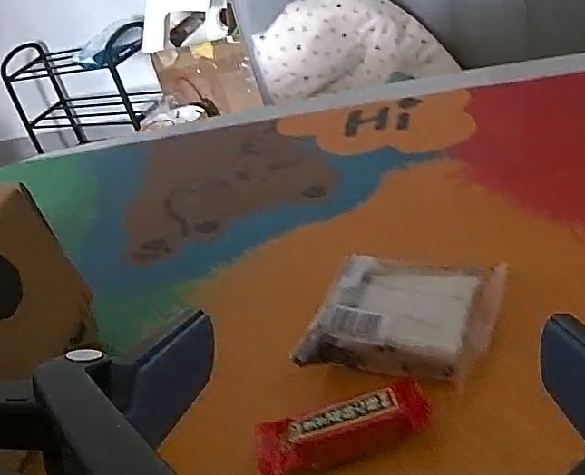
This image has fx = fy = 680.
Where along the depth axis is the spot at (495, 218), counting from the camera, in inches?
It's roughly 14.2 in from the lens.
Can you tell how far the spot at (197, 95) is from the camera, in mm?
1965 mm or so.
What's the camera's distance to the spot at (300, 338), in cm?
Its depth is about 33.5 cm.
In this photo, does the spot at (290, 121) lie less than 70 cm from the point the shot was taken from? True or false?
true
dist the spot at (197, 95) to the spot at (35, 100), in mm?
It comes to 1008 mm.
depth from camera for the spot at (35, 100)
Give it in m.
Maybe 2.598 m.
